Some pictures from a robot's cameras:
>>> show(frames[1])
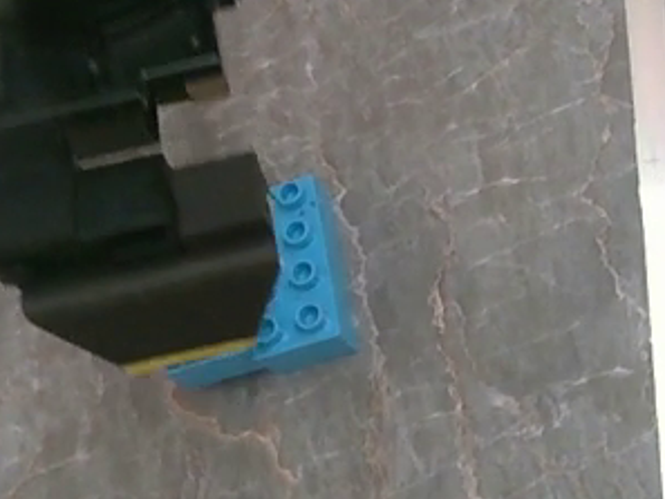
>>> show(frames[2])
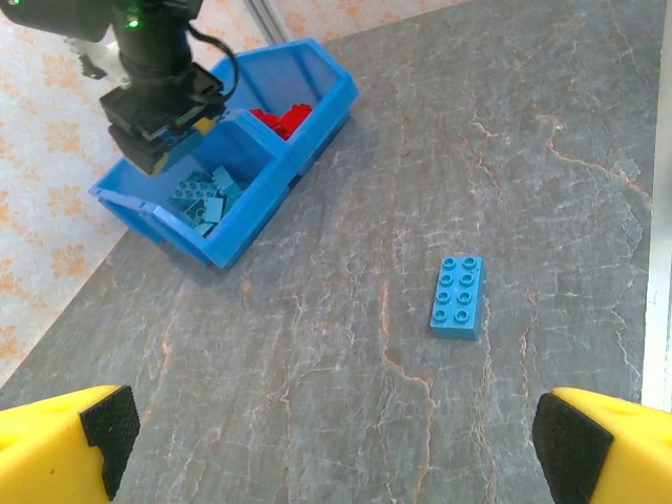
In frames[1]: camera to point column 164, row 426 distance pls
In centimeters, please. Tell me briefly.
About 32 cm.
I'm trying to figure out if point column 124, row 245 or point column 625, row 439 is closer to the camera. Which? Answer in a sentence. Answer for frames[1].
Pretty sure it's point column 124, row 245.
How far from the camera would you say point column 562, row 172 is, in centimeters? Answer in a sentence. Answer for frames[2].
It's about 36 cm away.
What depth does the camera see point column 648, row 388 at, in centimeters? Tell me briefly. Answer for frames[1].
Approximately 27 cm.
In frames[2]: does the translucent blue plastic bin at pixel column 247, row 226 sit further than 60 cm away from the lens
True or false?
false
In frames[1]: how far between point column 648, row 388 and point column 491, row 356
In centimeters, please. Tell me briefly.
5 cm
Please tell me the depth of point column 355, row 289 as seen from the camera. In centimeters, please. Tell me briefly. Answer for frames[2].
Roughly 39 cm from the viewpoint.
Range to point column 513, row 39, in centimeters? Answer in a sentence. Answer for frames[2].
Its depth is about 52 cm.
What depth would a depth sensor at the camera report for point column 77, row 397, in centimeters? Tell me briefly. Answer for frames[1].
Approximately 34 cm.
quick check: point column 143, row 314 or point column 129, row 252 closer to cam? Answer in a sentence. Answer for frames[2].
The nearer one is point column 143, row 314.
